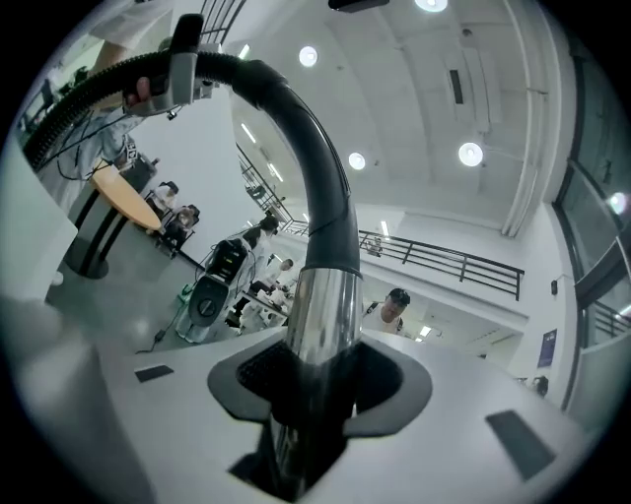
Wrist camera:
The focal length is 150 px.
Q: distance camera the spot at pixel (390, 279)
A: 118.1 inches.
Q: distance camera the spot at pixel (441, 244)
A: 121.6 inches.
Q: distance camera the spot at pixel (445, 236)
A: 124.2 inches.
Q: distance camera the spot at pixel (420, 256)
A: 121.7 inches.
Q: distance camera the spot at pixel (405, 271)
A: 112.1 inches.
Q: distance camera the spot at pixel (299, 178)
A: 285.5 inches.
